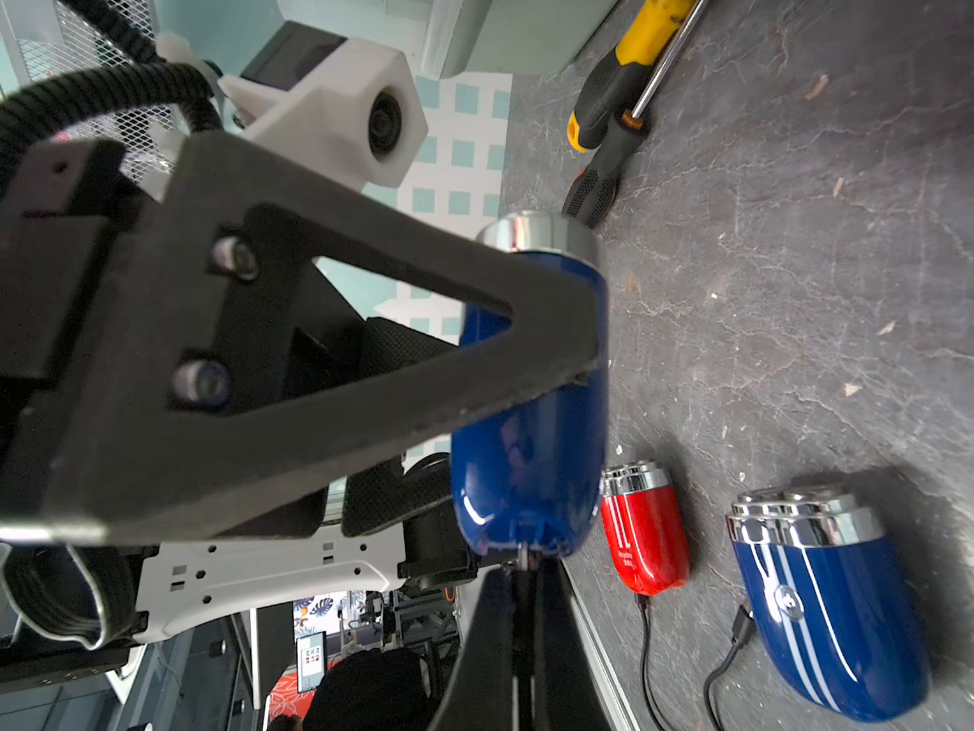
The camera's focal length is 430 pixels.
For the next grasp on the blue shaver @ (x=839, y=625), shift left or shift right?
right
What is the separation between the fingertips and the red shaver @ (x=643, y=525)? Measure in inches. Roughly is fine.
around 7 in
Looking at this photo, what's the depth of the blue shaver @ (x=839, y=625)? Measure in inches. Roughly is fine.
around 6 in
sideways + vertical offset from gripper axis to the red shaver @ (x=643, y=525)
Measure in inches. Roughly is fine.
right 3 in, down 4 in
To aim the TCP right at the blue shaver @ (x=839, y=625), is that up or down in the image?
down
